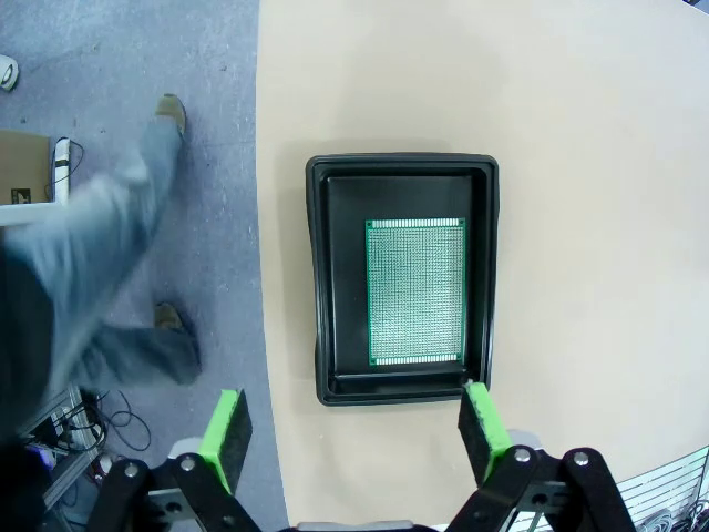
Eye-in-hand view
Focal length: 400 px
point (445,22) depth value (inches):
11.0
point (166,47) depth (from camera) (inches):
42.1
further back: point (240,360) or point (550,354):
point (240,360)
real distance point (166,47) to point (299,433) (inches):
50.4
camera range to point (664,310) (inches):
13.1
point (476,135) camera depth (inches):
11.7
point (299,433) range from camera (inches):
13.3
